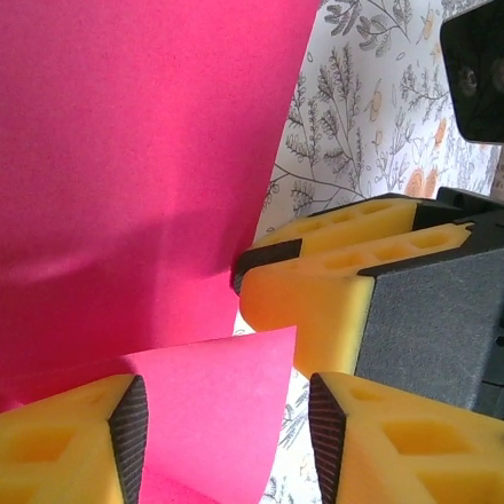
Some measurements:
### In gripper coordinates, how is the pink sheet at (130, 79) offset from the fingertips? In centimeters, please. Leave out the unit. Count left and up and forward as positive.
(+2.1, +5.9, +3.2)

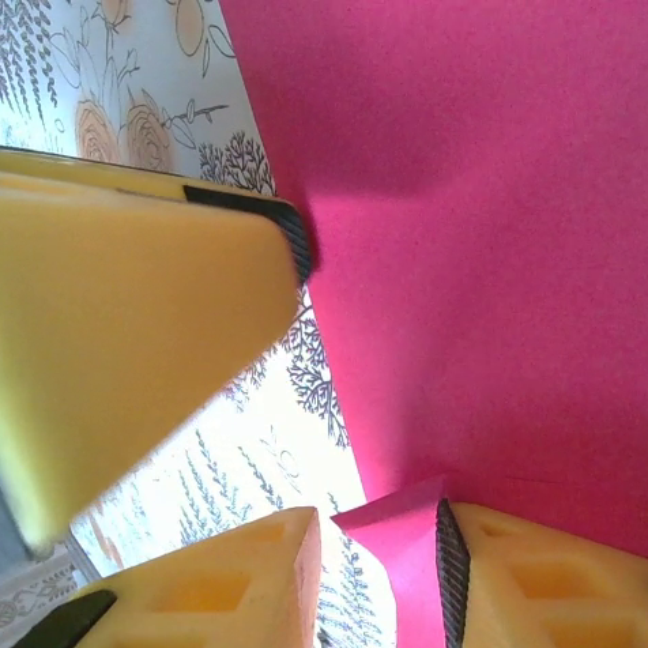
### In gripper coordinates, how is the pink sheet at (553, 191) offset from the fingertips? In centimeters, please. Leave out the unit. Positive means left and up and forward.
(-2.0, +6.0, -0.5)

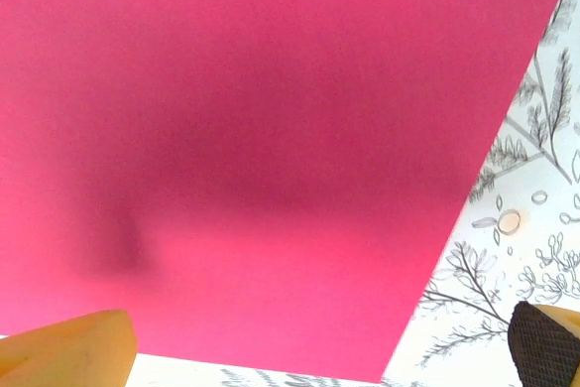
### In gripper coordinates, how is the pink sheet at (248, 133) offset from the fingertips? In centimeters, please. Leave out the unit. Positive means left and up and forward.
(+2.0, +3.8, +3.0)

